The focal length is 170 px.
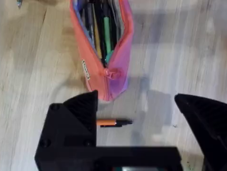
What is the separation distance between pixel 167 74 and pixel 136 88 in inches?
2.76

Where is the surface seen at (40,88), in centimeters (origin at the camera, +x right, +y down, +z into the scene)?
(-15.5, 0.5, 35.3)

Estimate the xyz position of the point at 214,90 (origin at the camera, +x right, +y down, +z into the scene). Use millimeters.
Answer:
(203, 11, 369)

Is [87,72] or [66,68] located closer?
[87,72]

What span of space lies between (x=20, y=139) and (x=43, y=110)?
0.253ft

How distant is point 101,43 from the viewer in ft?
1.093

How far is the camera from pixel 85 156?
96 millimetres

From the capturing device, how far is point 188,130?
36.0cm

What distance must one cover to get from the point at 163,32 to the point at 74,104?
291 millimetres

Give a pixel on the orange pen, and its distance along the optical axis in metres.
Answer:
(113, 122), 0.346 metres

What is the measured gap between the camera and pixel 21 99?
0.349m

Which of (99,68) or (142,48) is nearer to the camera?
(99,68)

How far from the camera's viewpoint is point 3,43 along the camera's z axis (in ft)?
1.170

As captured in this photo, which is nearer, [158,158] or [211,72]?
[158,158]

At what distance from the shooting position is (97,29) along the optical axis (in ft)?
1.095

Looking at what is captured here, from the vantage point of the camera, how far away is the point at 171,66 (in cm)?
36.9

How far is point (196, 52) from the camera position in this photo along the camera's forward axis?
0.374 meters

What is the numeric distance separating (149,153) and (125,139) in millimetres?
269
